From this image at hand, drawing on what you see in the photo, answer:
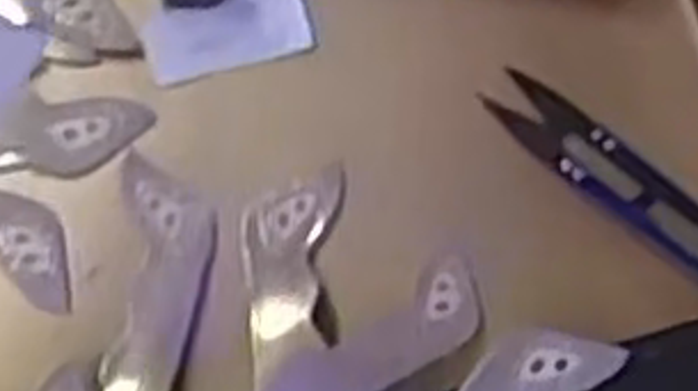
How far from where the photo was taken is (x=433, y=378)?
0.468 meters

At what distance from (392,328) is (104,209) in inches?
3.94

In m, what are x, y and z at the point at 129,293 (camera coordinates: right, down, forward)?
(-0.068, 0.031, 0.494)

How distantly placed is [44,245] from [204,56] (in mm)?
80

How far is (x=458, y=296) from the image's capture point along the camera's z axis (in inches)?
19.14

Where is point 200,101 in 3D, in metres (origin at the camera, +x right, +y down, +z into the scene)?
(-0.048, -0.031, 0.521)

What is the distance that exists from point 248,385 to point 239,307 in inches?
1.04

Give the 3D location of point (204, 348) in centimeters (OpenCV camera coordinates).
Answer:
(-4.4, 4.7, 48.4)

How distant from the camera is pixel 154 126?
51.5cm

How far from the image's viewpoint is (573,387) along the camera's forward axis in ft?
1.486

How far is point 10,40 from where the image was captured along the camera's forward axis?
372 mm

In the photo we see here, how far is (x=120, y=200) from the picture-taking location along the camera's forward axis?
1.654 feet

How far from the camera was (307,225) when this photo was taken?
1.628 feet

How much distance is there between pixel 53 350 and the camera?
489mm

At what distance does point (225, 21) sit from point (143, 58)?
1.15 inches

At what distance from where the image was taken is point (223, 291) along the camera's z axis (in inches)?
19.33
